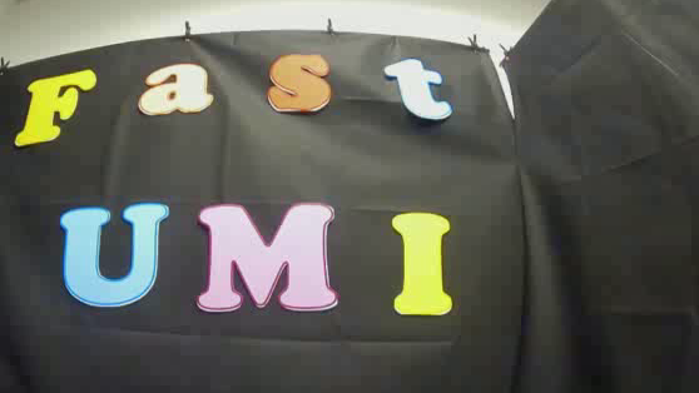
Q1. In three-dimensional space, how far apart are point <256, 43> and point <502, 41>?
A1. As the crow flies, point <256, 43> to point <502, 41> is 3.2 ft.

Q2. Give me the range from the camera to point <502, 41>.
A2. In camera coordinates, point <502, 41> has a depth of 5.0 ft.

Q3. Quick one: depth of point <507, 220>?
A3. From the viewpoint of this photo, point <507, 220> is 3.5 ft away.

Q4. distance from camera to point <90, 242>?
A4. The distance between the lens and point <90, 242> is 3.0 ft.

